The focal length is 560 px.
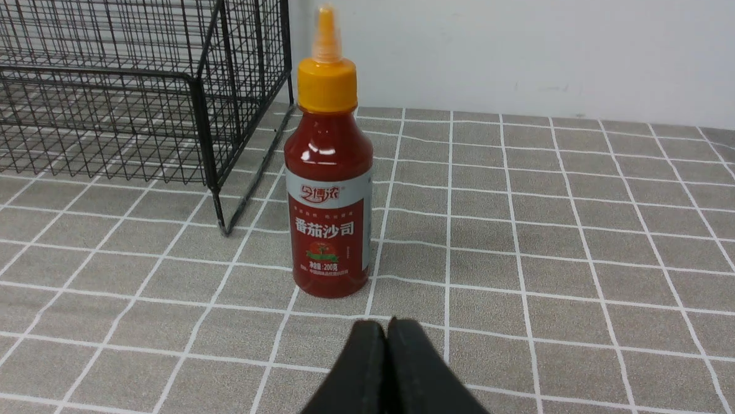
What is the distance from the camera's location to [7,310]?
33.9 centimetres

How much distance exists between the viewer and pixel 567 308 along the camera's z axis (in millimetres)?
346

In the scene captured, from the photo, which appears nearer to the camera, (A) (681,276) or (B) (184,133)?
(A) (681,276)

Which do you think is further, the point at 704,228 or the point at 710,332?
the point at 704,228

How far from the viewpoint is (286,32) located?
54.4cm

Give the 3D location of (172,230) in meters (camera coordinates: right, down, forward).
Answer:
(-0.140, 0.017, 0.406)

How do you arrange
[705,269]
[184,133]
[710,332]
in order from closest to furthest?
[710,332] < [705,269] < [184,133]

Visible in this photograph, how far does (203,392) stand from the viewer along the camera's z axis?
29.2cm

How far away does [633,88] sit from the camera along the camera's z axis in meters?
0.55

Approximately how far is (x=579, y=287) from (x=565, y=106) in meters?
0.26

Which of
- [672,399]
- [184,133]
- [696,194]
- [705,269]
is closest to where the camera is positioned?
[672,399]

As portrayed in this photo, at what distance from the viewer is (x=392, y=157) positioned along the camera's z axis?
497mm

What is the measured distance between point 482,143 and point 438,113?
70mm

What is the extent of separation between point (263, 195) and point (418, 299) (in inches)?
6.43

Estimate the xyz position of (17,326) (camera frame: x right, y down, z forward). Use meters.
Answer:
(-0.204, 0.069, 0.328)

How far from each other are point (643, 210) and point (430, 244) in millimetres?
175

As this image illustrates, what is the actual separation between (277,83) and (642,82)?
0.35 m

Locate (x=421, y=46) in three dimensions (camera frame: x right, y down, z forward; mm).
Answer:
(53, -155, 549)

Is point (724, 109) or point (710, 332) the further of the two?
point (724, 109)

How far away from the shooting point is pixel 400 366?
94 mm

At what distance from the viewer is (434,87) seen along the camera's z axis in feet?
1.88

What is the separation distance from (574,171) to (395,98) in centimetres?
19.7

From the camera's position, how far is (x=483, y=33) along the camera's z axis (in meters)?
0.53
